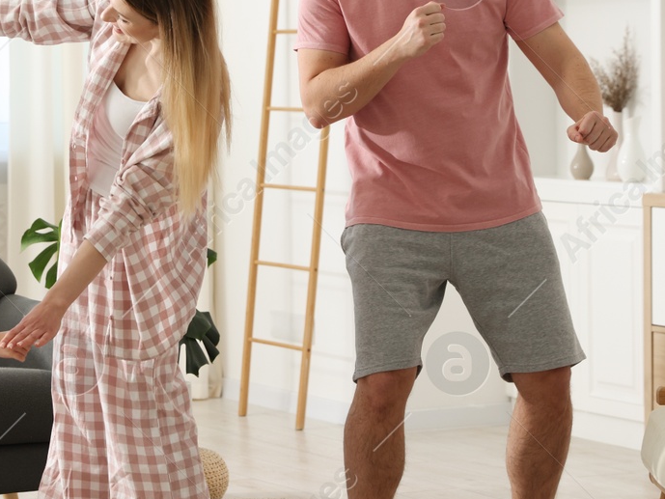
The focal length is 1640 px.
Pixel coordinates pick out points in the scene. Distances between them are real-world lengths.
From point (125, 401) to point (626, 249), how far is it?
2.50 m

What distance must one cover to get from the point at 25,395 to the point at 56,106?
2.65 m

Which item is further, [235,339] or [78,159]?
[235,339]

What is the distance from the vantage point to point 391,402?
3.27 meters

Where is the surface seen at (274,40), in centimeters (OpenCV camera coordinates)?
(-21, -77, 600)

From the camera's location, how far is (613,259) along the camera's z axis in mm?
5318

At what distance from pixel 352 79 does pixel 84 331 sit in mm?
726

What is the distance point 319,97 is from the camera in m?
3.13

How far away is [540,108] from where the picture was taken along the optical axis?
19.2 ft

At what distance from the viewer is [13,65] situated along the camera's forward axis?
613 centimetres

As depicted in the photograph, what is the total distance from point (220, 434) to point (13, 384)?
1.98 m

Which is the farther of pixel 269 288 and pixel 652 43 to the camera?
pixel 269 288

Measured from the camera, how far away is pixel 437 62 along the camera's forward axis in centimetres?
322

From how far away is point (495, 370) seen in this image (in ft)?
18.9

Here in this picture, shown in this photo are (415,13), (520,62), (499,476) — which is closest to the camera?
(415,13)

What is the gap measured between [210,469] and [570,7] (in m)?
2.45

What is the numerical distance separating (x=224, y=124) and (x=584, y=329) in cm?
257

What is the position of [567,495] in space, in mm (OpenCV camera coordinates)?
(635, 667, 4531)

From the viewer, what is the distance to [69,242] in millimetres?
3252

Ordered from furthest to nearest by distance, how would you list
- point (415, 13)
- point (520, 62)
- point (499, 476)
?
point (520, 62) → point (499, 476) → point (415, 13)

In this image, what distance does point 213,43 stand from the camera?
3066mm

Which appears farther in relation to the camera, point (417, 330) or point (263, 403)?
point (263, 403)

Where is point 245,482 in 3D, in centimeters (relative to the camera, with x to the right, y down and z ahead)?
(-25, 67, 478)
